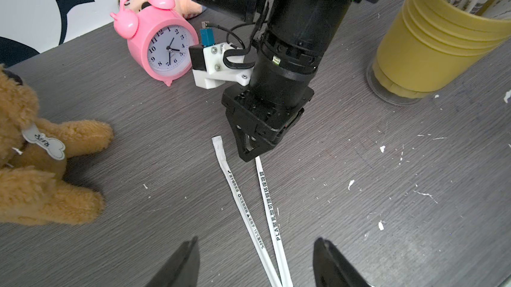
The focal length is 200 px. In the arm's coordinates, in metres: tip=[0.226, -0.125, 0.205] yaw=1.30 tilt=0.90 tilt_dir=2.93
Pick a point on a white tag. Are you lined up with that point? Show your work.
White tag: pixel (50, 144)
Where the gripper would land if lowered vertically: (262, 242)
Error right in the image ~ -0.257 m
Error up in the image ~ 0.105 m
Image right, in the arm's axes = (cos(yaw), sin(yaw)) = (cos(1.30), sin(1.30)) = (0.267, 0.964)
Image up, in the arm's axes = (-sin(yaw), cos(yaw)) = (-0.964, 0.267)
Move = error right * image right + error up * image up = -0.257 * (0.267, 0.964) + 0.105 * (-0.964, 0.267) = (-0.170, -0.220) m
New position = tip + move = (0.226, -0.125) + (-0.170, -0.220) = (0.056, -0.345) m
Distance to move = sqrt((-0.170)**2 + (-0.220)**2) = 0.278 m
Lined up (within 0.02 m)? 0.278 >= 0.02, so no
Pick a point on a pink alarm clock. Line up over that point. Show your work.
Pink alarm clock: pixel (160, 35)
Where the gripper would land if lowered vertically: (262, 242)
Error right in the image ~ -0.148 m
Error up in the image ~ 0.269 m
Image right, in the arm's axes = (cos(yaw), sin(yaw)) = (cos(1.30), sin(1.30)) = (0.267, 0.964)
Image up, in the arm's axes = (-sin(yaw), cos(yaw)) = (-0.964, 0.267)
Move = error right * image right + error up * image up = -0.148 * (0.267, 0.964) + 0.269 * (-0.964, 0.267) = (-0.299, -0.071) m
New position = tip + move = (0.226, -0.125) + (-0.299, -0.071) = (-0.073, -0.196) m
Distance to move = sqrt((-0.299)**2 + (-0.071)**2) = 0.307 m
Lined up before moving (within 0.02 m)? 0.307 >= 0.02, so no
